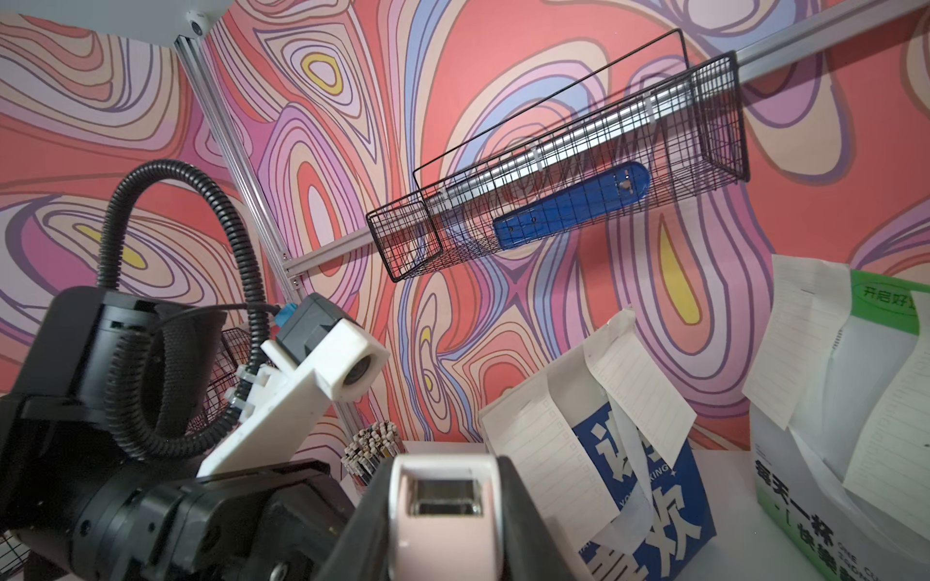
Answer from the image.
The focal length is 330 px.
Tell me if the green-white bag seen at (805,483) is further right than the fingers. Return a boolean.
Answer: true
my fingertips and the pink-and-white stapler seen at (442,528): how far apart? (Unit: mm) Reply in plain English.
Answer: 15 mm away.
The green-white bag seen at (805,483): does the gripper go up or down in its camera picture to point straight at it? Reply in plain English.
Answer: The answer is down.
How far forward of the tool tip is the green-white bag seen at (805,483), along the tool axis? (Unit: mm) Reply in plain English.
Answer: About 128 mm, forward only.
